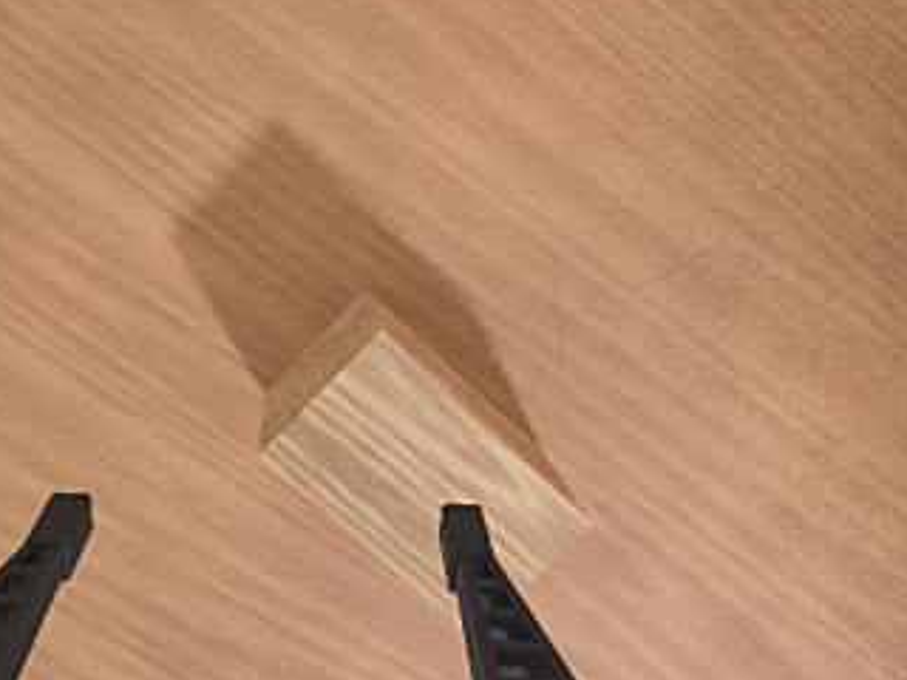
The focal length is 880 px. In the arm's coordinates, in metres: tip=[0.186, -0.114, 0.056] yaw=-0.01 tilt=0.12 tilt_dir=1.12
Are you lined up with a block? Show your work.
Block: pixel (412, 454)
Going straight down, the gripper lands at: (275, 360)
Gap right in the image ≈ 0.032 m
Gap up in the image ≈ -0.009 m
Image right, in the arm's axes = (cos(yaw), sin(yaw)) = (cos(-0.01), sin(-0.01)) = (1.000, -0.010)
Image up, in the arm's axes = (-sin(yaw), cos(yaw)) = (0.010, 1.000)
Move = gap right × image right + gap up × image up = 0.032 × (1.000, -0.010) + (-0.009) × (0.010, 1.000) = (0.032, -0.009) m
New position = tip + move = (0.186, -0.114) + (0.032, -0.009) = (0.218, -0.123) m
Length of the move = √(0.032² + (-0.009)²) = 0.033 m
Lined up (within 0.02 m)? 0.033 ≥ 0.02, so no
